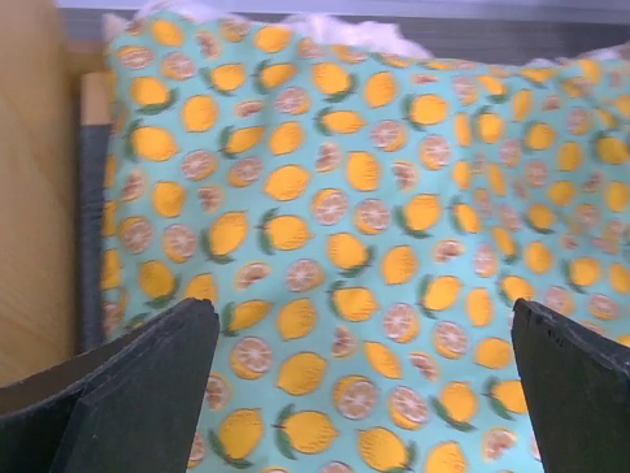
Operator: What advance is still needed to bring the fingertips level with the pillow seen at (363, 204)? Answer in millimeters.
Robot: It's 110 mm.
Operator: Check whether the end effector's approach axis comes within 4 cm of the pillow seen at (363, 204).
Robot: Nope
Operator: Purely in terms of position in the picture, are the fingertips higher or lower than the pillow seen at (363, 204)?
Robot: The fingertips are lower in the picture.
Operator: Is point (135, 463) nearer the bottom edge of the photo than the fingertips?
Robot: Yep.
